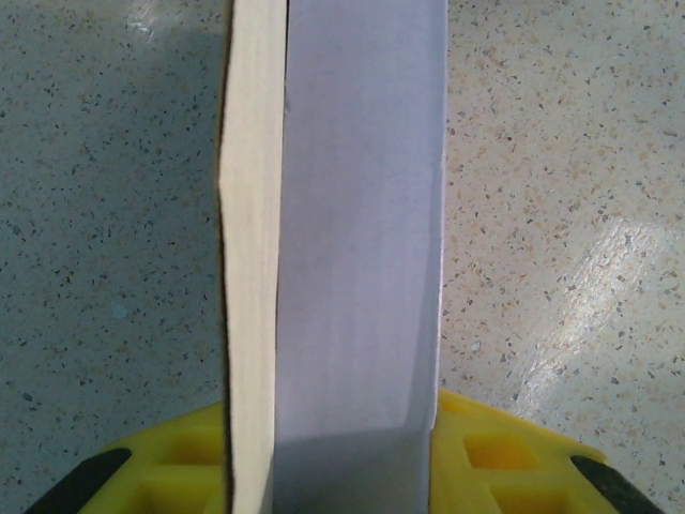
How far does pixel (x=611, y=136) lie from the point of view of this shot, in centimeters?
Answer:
Close to 19.5 centimeters.
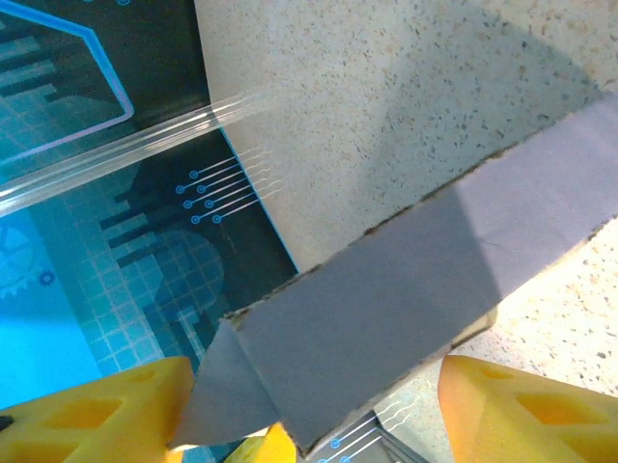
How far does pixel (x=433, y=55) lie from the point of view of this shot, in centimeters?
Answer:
Close to 17.6 centimeters.
